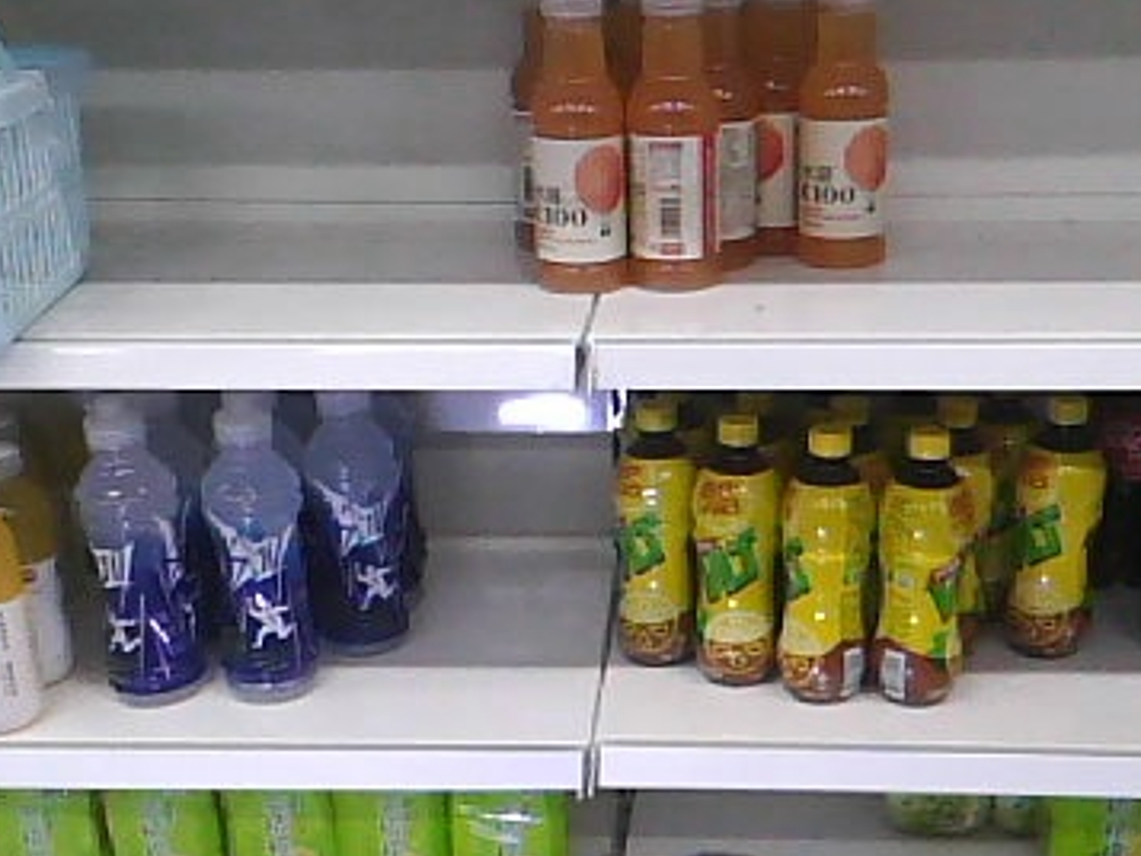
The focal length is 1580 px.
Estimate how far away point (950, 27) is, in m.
1.230
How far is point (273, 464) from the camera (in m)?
1.122
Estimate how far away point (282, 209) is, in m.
1.297
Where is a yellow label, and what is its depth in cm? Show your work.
Pixel: (1059, 483)
Edges: (1056, 612), (1062, 456)
Size in the image = sqrt((1062 - 1056)^2 + (612 - 456)^2) = 156 px
Physical size ≈ 12.3 cm
Depth = focal length * physical size / size in the image = 1580 * 12.3 / 156 = 124.6 cm
